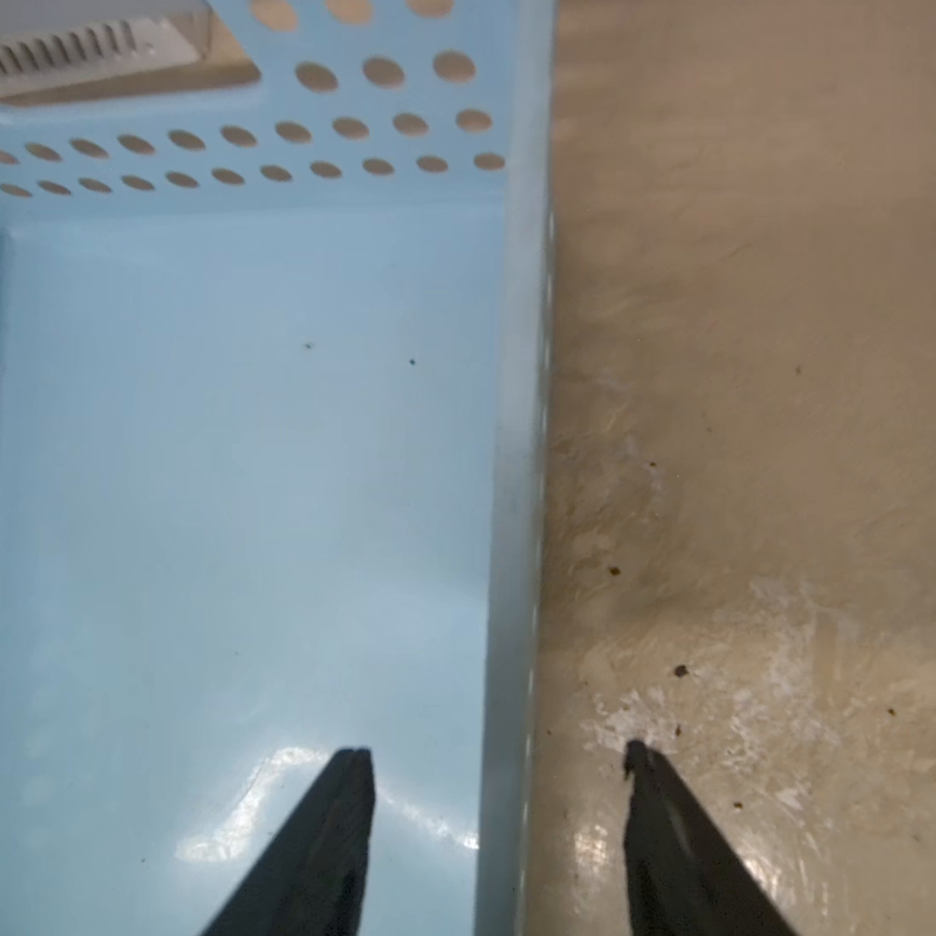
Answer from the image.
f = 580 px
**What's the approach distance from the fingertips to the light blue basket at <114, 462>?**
4.3 in.

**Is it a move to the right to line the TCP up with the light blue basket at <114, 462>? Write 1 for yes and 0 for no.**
0

